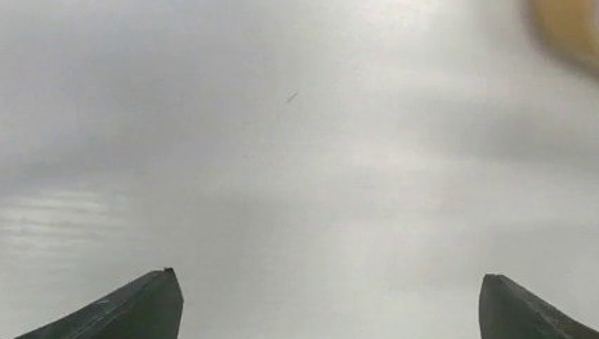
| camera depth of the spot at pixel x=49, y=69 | 21.9 cm |
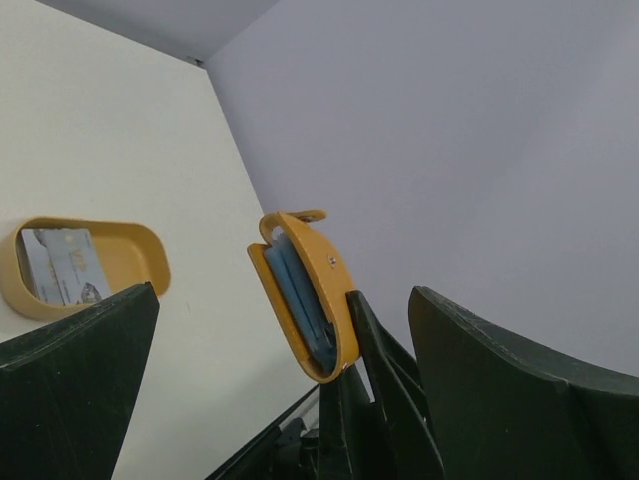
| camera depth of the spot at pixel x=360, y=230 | 86.7 cm |
